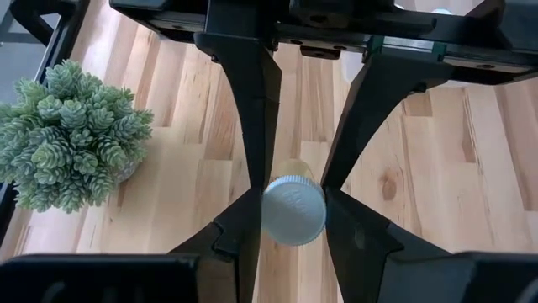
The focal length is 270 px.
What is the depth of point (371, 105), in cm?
11.7
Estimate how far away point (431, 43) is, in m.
0.109
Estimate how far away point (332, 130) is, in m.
0.356
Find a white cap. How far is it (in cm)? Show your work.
Position in the image: (294, 209)
Edge pixels: (293, 176), (293, 245)
Span in pixels = 245 − 176 = 69 px
True span ≈ 2.7 cm
Distance from the camera = focal length × true span / span in pixels = 270 × 2.7 / 69 = 10.6 cm
